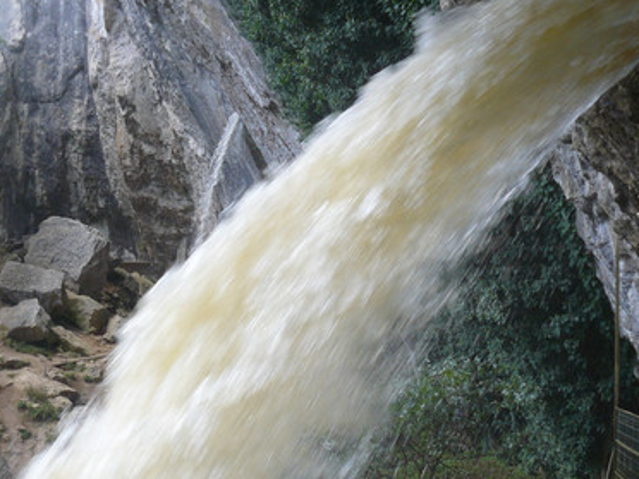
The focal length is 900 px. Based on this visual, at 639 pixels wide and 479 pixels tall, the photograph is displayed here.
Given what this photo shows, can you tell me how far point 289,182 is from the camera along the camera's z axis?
4937 mm

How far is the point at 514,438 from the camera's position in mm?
13341

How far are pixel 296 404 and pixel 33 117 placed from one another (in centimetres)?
3215

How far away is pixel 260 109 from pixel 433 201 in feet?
62.1

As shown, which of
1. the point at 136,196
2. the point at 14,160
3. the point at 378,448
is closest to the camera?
the point at 378,448

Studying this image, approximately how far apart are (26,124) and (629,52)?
33.0 m

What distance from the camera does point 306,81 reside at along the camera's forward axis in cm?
1428

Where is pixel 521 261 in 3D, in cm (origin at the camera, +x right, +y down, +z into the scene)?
(262, 29, 1186)

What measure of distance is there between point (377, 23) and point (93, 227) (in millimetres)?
21941

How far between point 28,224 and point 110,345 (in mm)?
10817

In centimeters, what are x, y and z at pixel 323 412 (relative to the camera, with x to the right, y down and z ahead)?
(2, 92, 473)

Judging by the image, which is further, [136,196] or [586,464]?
[136,196]

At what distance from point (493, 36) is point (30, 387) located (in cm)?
1884

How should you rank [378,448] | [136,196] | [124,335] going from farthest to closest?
[136,196] → [378,448] → [124,335]

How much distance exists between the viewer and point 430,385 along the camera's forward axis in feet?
38.1

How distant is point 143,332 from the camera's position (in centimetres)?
461

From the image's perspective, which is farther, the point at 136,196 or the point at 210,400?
the point at 136,196

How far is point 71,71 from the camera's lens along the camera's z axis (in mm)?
33335

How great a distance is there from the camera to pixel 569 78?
4.28 meters

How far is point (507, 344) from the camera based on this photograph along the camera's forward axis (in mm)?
12485

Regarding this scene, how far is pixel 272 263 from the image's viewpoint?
4.43 metres

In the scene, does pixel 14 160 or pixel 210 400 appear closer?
pixel 210 400

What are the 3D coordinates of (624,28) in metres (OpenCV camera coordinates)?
(1.34, -0.93, 4.07)
